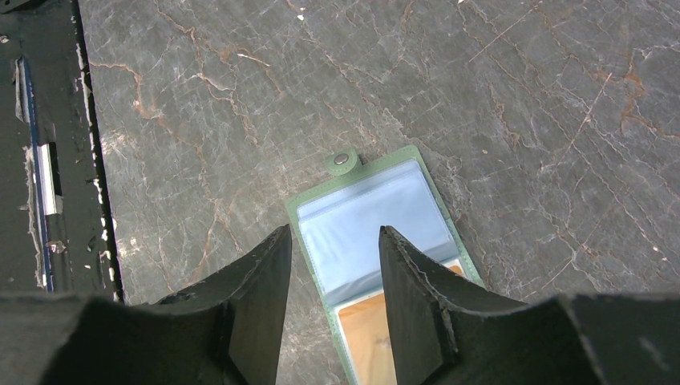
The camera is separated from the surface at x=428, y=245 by 222 mm.
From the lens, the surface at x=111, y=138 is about 309 mm away.
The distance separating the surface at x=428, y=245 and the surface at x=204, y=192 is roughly 179 mm.
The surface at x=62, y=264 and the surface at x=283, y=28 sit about 277 mm from each other.
